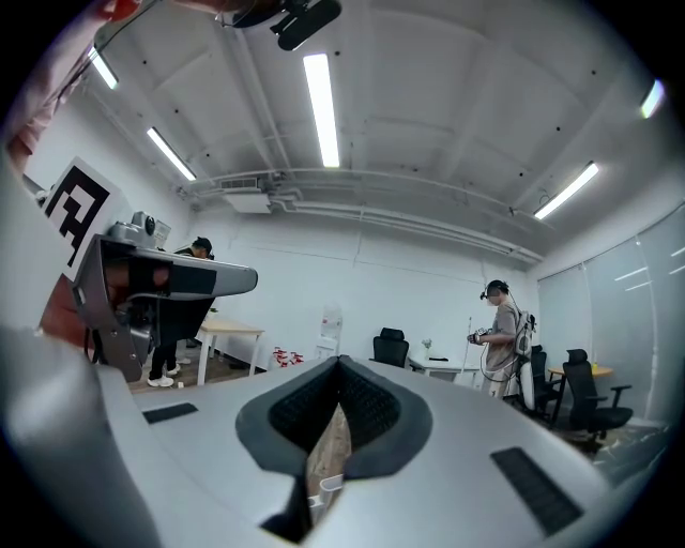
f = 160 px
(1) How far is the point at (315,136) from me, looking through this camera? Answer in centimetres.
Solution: 192.1 centimetres.
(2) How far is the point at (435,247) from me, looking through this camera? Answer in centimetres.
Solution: 269.4 centimetres.
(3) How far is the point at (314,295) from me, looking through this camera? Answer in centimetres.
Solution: 250.6 centimetres.
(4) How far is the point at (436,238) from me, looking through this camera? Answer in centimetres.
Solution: 275.9 centimetres.
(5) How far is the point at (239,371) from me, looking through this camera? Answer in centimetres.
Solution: 196.1 centimetres.
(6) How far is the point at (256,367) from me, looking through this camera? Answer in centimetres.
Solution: 218.7 centimetres.
